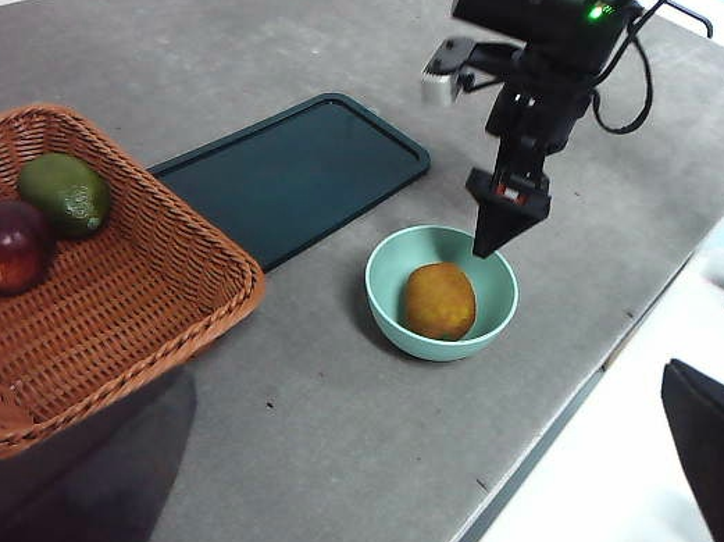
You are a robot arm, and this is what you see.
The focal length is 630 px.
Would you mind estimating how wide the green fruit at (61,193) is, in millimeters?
Maybe 48 millimeters.
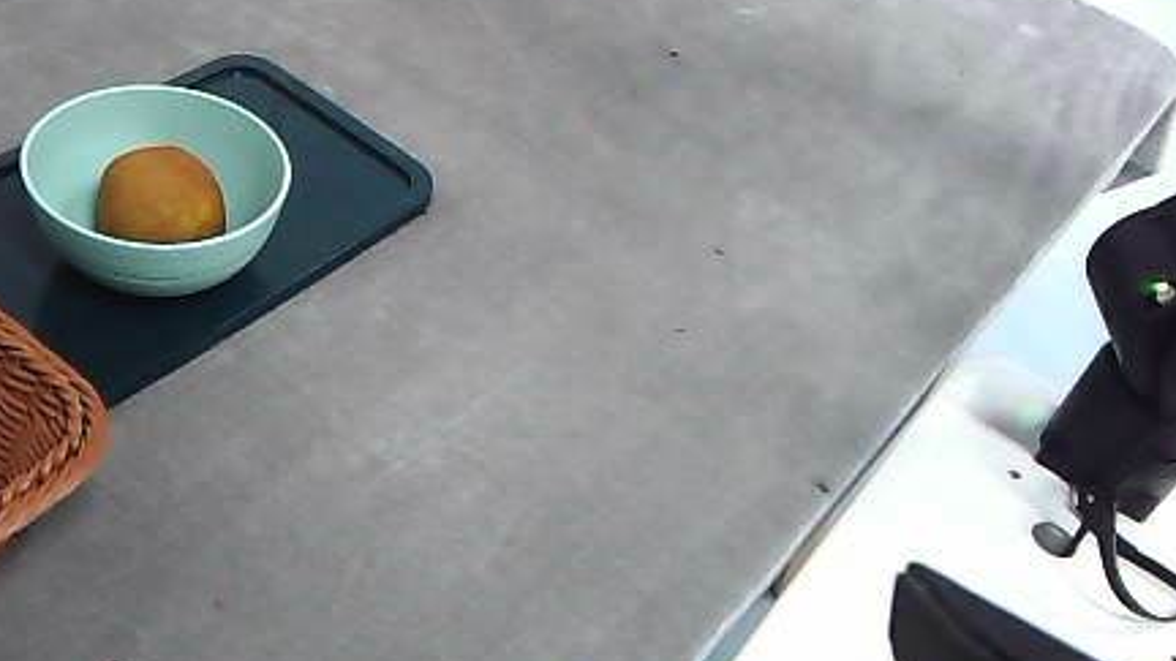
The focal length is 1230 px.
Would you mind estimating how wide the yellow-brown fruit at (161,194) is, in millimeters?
Maybe 56 millimeters.
